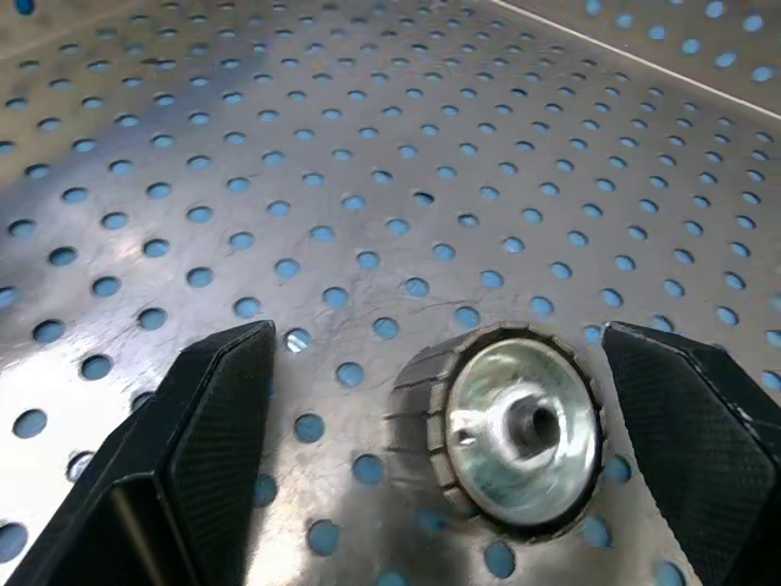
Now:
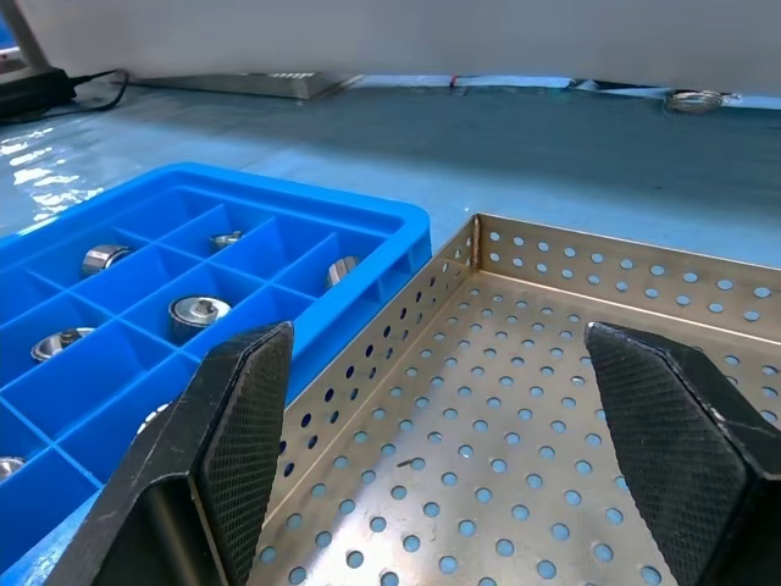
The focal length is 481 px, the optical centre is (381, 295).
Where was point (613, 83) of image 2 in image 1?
out of view
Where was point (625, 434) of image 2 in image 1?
on the gripper
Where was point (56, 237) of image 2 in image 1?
out of view
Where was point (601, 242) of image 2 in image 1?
out of view
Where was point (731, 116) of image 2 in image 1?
out of view
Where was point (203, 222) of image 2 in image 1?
out of view
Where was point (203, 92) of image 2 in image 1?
out of view
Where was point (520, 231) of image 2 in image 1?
out of view
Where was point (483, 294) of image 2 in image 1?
out of view
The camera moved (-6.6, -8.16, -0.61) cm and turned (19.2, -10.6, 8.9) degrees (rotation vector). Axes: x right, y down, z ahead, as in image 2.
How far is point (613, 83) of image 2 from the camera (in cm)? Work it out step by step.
In image 1: out of view, so can't triangulate
Depth: about 52.4 cm
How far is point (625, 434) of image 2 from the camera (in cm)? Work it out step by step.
In image 1: it moves with the camera, so can't triangulate
Depth: about 8.8 cm
